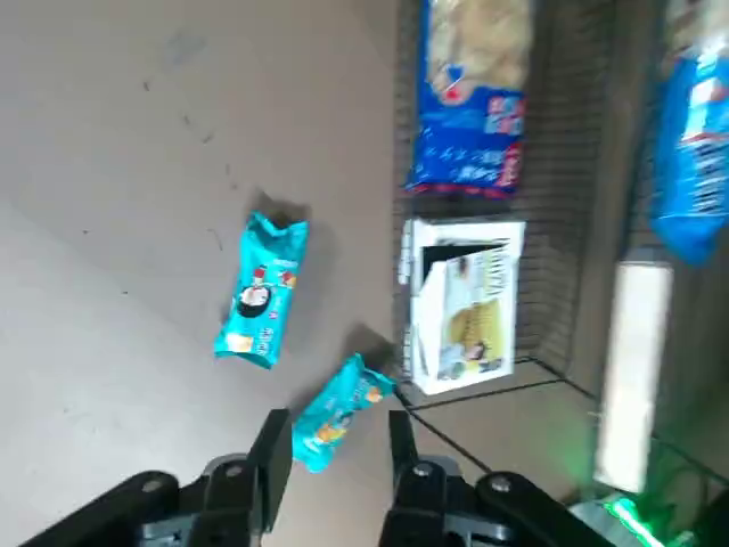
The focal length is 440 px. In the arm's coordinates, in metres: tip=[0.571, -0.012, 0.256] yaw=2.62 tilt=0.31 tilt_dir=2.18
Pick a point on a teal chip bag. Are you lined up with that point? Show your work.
Teal chip bag: at (271, 251)
Going straight down, the gripper lands at: (279, 278)
Offset right in the image ≈ -0.005 m
Offset up in the image ≈ 0.023 m
Image right, in the arm's axes = (cos(yaw), sin(yaw)) = (cos(2.62), sin(2.62)) = (-0.867, 0.498)
Image up, in the arm's axes = (-sin(yaw), cos(yaw)) = (-0.498, -0.867)
Move = offset right × image right + offset up × image up = -0.005 × (-0.867, 0.498) + 0.023 × (-0.498, -0.867) = (-0.007, -0.022) m
Goal = tip + move = (0.571, -0.012) + (-0.007, -0.022) = (0.564, -0.034) m
Distance to move = √((-0.007)² + (-0.022)²) = 0.023 m
Lined up (within 0.02 m)? 0.023 ≥ 0.02, so no
